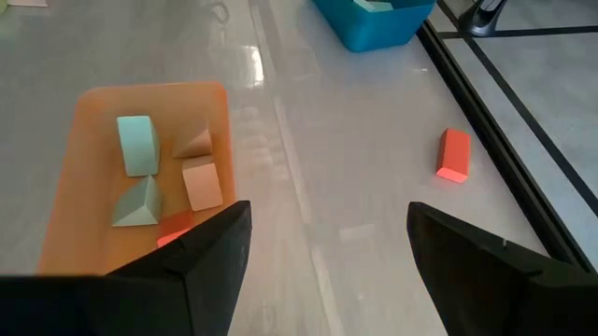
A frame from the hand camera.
Is the orange block at (451, 169) right of the claw? Yes
Taking the tan block at (200, 174) as the fixed target, in which direction, right or left, must the orange block at (451, 169) travel within the frame? Left
The orange block at (451, 169) is the target. Which way does the light green block at (137, 210) have to move in the image to reach it, right or left? Right
Quick check: if the gripper pushes 10 cm straight ahead, do the fingertips stop short of the orange block at (451, 169)? Yes
